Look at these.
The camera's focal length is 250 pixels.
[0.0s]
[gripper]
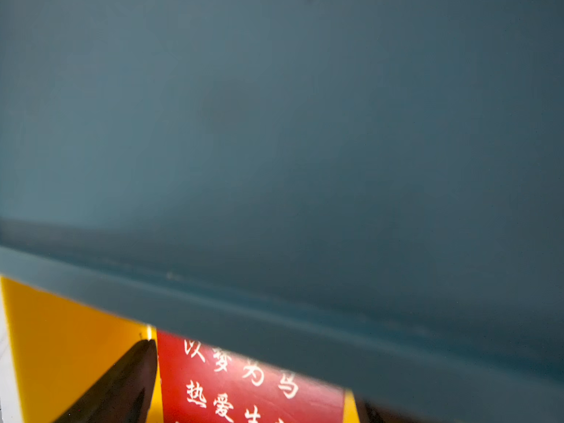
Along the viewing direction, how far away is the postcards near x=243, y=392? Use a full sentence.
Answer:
In this image, the depth of the postcards near x=243, y=392 is roughly 4.7 in.
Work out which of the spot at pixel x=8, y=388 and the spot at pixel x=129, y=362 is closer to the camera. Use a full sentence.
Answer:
Between the spot at pixel x=8, y=388 and the spot at pixel x=129, y=362, the lens is nearest to the spot at pixel x=129, y=362.
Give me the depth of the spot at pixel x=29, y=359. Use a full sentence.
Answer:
The z-distance from the camera to the spot at pixel x=29, y=359 is 3.5 in.
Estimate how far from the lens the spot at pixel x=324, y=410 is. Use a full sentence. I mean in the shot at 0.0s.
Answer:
Looking through the camera, the spot at pixel x=324, y=410 is about 4.3 in away.
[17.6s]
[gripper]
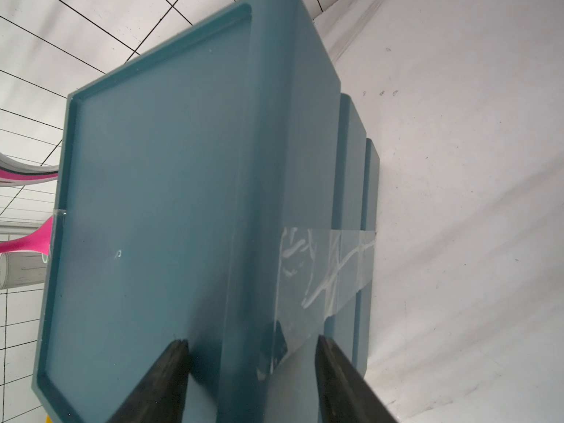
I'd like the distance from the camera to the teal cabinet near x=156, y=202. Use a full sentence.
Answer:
In camera coordinates, the teal cabinet near x=156, y=202 has a depth of 4.7 in.
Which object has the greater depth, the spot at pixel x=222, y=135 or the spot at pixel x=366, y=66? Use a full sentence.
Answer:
Between the spot at pixel x=222, y=135 and the spot at pixel x=366, y=66, the more distant from the lens is the spot at pixel x=366, y=66.
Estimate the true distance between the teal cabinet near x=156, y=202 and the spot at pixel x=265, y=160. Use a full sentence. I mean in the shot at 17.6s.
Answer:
The Euclidean distance from the teal cabinet near x=156, y=202 to the spot at pixel x=265, y=160 measures 2.7 in.
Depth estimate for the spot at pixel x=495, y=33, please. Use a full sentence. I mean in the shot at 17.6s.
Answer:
Along the camera's viewing axis, the spot at pixel x=495, y=33 is 9.7 in out.
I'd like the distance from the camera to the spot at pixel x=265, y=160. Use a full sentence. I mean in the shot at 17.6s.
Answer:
Looking through the camera, the spot at pixel x=265, y=160 is about 3.3 in away.
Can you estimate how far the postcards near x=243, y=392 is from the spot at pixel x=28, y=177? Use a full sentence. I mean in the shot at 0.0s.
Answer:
A straight line from the spot at pixel x=28, y=177 to the postcards near x=243, y=392 would be 4.8 in long.
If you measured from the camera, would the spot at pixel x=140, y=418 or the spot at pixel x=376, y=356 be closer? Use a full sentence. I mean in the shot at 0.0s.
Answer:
The nearer to the camera, of the spot at pixel x=140, y=418 and the spot at pixel x=376, y=356, is the spot at pixel x=376, y=356.
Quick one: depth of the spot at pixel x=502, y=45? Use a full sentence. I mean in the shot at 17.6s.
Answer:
The spot at pixel x=502, y=45 is at a depth of 9.6 in.
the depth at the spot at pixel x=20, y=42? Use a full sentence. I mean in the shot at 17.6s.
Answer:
The picture puts the spot at pixel x=20, y=42 at a depth of 10.1 in.
